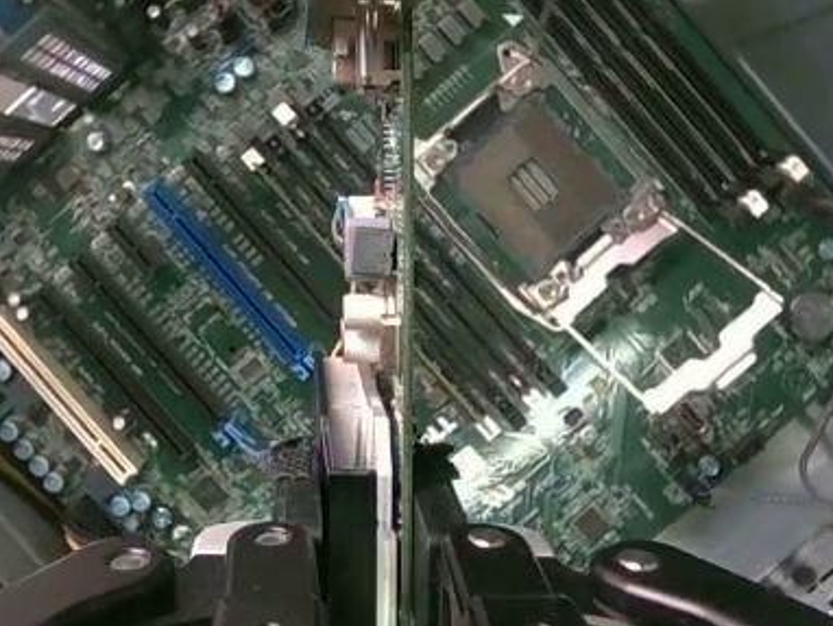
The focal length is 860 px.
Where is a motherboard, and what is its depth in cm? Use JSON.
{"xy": [631, 317], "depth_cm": 34.6}
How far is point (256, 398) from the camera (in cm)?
34.8
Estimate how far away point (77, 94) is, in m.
0.326
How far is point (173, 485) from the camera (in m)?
0.349
